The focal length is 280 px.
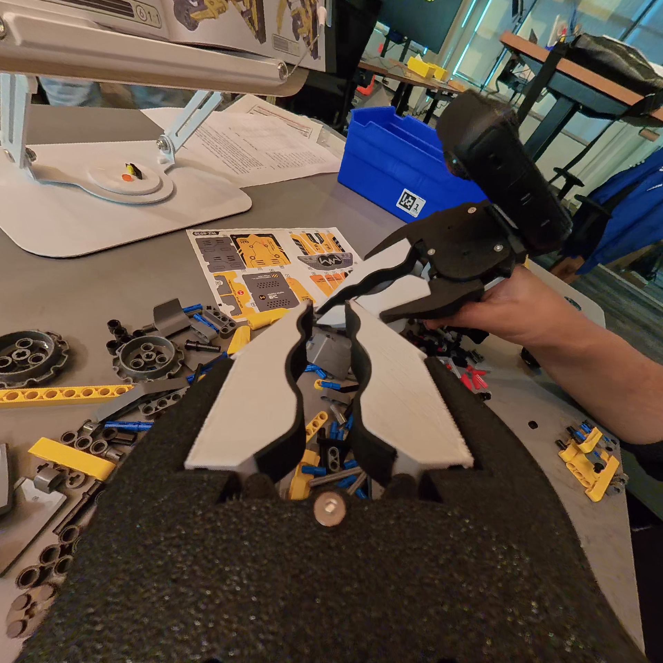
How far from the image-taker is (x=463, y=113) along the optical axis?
5.41 inches

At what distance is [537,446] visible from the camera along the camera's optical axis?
26.2 centimetres

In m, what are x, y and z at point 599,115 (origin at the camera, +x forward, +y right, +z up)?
(1.287, 1.242, 0.999)

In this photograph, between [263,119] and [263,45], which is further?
[263,119]

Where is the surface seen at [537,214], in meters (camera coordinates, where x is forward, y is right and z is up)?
(0.165, 0.122, 0.070)

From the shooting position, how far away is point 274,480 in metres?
0.073

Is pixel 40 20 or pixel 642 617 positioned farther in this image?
pixel 642 617

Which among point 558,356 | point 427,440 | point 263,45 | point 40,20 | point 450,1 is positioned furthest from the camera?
point 450,1

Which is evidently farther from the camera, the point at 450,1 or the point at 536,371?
the point at 450,1

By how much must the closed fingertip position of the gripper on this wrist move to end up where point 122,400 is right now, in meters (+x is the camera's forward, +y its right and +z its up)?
(0.008, -0.121, -0.054)

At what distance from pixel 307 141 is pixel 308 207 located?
0.853 ft

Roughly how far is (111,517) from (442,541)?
0.204 ft

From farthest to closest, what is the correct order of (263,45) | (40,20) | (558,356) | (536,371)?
1. (536,371)
2. (558,356)
3. (263,45)
4. (40,20)

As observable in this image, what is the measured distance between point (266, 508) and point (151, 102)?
1341 mm

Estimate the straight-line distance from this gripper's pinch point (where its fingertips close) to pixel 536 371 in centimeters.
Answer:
31.5

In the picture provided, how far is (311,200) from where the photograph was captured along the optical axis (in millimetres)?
417

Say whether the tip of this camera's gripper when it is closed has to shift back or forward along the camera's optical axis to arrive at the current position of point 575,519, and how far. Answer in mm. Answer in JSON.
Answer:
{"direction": "forward", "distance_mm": 74}

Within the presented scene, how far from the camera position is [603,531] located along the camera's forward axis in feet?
0.747

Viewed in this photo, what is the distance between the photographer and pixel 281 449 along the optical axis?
68mm

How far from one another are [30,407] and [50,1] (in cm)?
20.5

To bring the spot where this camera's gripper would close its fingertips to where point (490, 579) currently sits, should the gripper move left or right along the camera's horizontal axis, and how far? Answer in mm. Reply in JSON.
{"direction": "right", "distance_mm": 25}

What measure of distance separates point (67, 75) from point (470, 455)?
0.262 m

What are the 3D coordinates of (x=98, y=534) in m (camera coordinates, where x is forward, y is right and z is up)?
(0.052, -0.043, -0.038)

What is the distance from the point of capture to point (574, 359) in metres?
0.247

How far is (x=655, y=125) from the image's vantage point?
112.2 centimetres

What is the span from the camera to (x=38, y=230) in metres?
0.224

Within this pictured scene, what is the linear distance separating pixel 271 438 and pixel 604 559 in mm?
305
